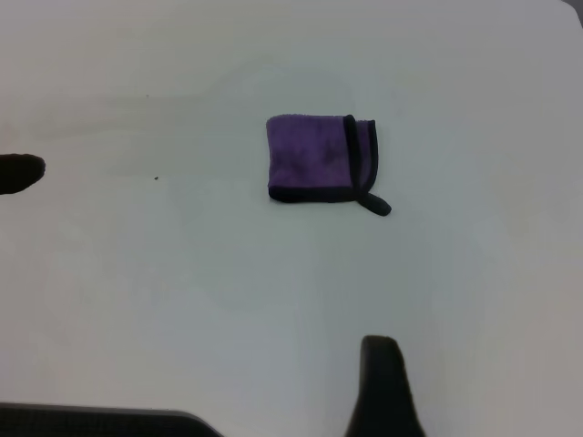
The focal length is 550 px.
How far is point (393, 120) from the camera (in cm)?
63.8
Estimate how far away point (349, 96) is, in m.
0.660
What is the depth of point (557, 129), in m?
0.627
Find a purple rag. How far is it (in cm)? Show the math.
Position in the image: (324, 155)
Edge pixels: (271, 163), (377, 165)
Size in the image = √((377 - 271)² + (165 - 163)²) = 106 px
Real size ≈ 11.4 cm
Depth = focal length · real size / size in the image = 550 · 11.4 / 106 = 59.2 cm
